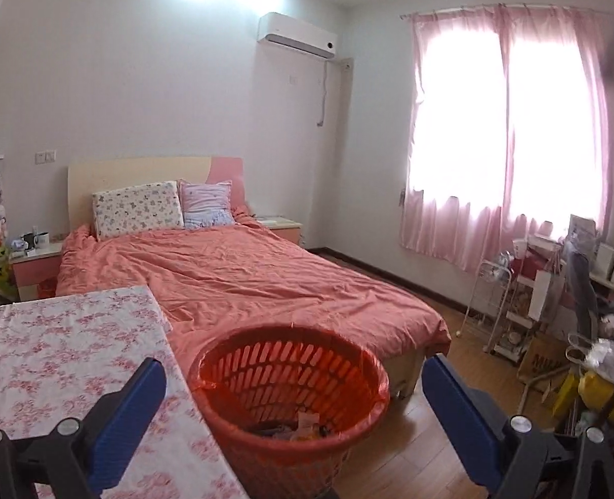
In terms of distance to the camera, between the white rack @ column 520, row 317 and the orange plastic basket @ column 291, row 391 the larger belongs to the white rack.
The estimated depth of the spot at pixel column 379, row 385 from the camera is 0.39 m.
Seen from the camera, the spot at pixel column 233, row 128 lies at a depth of 2.58 m.
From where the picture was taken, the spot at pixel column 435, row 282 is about 2.57 m away.
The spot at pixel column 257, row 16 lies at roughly 2.38 m from the camera.
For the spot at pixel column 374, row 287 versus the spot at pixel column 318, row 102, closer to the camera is the spot at pixel column 374, row 287.
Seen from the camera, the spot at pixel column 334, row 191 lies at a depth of 3.42 m.
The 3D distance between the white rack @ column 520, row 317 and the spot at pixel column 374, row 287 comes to 1.12 m.
